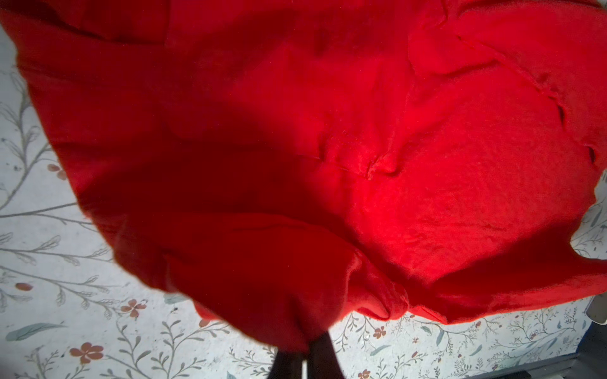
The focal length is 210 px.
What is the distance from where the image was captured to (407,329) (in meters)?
0.27

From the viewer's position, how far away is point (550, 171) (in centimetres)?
26.6

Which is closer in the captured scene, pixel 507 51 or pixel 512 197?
pixel 507 51

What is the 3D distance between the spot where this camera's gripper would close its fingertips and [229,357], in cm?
16.2

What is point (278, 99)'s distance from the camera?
135mm

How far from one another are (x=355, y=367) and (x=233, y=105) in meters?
0.31

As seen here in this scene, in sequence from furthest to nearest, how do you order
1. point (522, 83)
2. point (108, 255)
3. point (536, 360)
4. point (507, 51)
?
1. point (536, 360)
2. point (522, 83)
3. point (507, 51)
4. point (108, 255)

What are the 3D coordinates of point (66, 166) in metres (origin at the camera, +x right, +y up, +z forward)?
(-0.131, 0.012, 0.117)

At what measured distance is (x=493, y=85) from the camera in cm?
20.0

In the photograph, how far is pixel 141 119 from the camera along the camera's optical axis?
124 mm

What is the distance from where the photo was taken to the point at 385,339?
0.874 feet

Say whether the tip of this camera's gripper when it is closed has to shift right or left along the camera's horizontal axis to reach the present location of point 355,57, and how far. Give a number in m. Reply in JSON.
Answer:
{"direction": "right", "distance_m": 0.031}

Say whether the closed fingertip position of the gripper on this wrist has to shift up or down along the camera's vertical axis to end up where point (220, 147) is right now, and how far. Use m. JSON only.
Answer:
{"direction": "up", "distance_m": 0.077}

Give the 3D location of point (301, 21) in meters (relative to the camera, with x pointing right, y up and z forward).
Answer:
(-0.001, 0.092, 0.124)

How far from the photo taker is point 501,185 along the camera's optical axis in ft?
0.81

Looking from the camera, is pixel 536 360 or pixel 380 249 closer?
pixel 380 249

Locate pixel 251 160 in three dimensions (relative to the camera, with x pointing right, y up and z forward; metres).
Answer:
(-0.037, 0.019, 0.151)

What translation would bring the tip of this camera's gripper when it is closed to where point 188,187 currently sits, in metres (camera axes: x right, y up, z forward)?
(-0.075, 0.052, 0.046)

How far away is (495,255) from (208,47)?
0.38m

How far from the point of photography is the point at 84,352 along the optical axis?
16.0cm

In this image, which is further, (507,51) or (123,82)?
(507,51)

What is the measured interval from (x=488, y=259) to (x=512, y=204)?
2.85 inches

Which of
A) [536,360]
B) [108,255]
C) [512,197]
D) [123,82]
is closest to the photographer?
[123,82]

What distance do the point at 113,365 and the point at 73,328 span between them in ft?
0.14

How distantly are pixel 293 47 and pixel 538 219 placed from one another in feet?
1.25

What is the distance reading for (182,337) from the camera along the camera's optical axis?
0.18m
